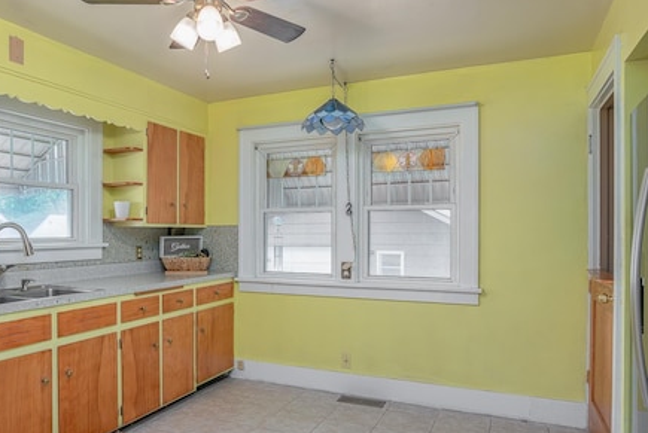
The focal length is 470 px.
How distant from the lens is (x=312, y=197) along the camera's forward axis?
4020 millimetres

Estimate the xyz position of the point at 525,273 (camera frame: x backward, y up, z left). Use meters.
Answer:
(-3.42, -0.39, -1.36)

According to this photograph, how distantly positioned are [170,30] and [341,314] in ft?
7.91

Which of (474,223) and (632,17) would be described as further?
(474,223)

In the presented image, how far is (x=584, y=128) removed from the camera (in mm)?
3310

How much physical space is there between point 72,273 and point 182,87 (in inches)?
66.7

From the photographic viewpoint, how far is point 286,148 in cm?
407

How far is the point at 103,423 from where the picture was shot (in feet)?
8.70

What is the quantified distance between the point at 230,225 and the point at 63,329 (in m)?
1.91

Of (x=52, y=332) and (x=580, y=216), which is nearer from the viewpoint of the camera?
(x=52, y=332)

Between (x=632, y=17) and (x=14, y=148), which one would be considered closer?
(x=632, y=17)

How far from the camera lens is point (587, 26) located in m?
2.89

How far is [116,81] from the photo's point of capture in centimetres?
321

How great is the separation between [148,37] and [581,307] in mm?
3248

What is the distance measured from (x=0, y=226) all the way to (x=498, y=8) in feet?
9.85

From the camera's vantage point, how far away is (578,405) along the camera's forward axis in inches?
129

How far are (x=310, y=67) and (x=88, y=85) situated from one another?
153cm

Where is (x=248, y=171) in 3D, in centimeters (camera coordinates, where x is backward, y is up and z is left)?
(-409, 39, 68)

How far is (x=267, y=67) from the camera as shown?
11.1 ft

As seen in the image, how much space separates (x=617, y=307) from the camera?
2422 millimetres

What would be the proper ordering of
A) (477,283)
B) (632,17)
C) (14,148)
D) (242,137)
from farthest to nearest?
(242,137), (477,283), (14,148), (632,17)

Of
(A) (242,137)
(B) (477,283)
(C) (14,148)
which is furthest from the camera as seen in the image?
(A) (242,137)

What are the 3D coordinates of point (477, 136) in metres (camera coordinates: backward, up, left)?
(-3.50, 0.56, -1.06)
